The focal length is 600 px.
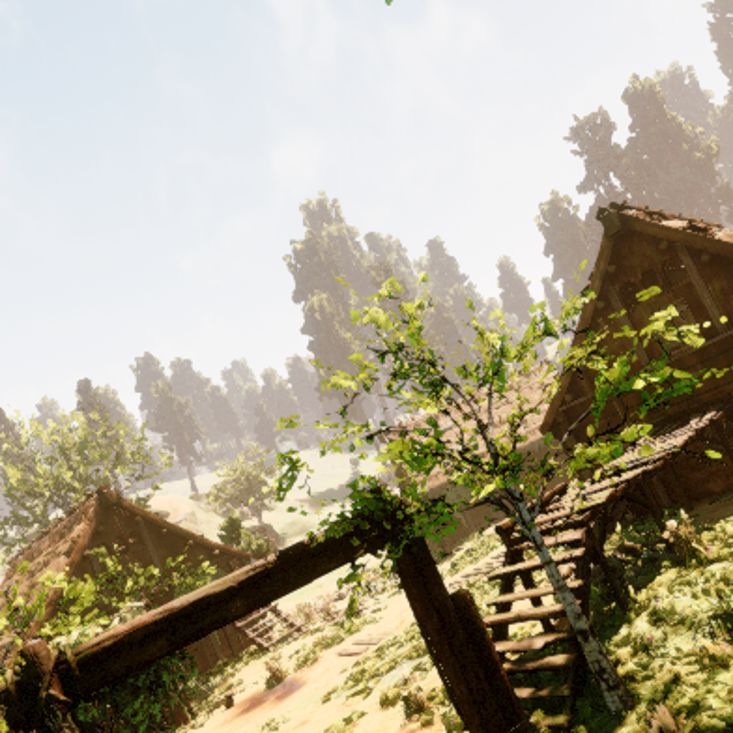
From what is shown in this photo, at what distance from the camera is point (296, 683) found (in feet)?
50.2

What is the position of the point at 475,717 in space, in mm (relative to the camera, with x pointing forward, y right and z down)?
(5851, 1134, 3606)

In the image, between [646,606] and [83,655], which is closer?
[83,655]

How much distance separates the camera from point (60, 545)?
936 inches

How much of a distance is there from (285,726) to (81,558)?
1294 cm

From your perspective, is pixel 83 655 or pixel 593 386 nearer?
pixel 83 655

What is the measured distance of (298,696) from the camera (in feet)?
45.8

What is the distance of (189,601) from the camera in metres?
5.59

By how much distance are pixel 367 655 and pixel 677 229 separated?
13.1 meters

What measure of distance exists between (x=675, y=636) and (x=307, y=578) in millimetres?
4712

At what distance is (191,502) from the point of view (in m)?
76.4

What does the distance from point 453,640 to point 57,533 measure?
24.3 meters

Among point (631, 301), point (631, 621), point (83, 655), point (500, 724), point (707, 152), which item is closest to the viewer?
point (83, 655)

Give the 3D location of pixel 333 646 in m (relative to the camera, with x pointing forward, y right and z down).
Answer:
(16.71, -0.88, 7.99)

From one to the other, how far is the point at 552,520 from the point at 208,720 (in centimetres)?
1205

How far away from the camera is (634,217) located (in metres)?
15.1

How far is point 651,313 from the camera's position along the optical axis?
15638mm

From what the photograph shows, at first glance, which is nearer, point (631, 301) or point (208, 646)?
point (631, 301)

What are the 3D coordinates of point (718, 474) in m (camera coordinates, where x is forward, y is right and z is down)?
(14.65, 9.18, 2.81)

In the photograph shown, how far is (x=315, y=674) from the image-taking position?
15.3 m

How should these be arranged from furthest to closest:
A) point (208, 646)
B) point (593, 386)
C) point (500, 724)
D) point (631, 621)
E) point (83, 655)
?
point (208, 646), point (593, 386), point (631, 621), point (500, 724), point (83, 655)

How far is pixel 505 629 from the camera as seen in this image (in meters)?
8.60

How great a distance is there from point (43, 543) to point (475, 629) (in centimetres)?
2626
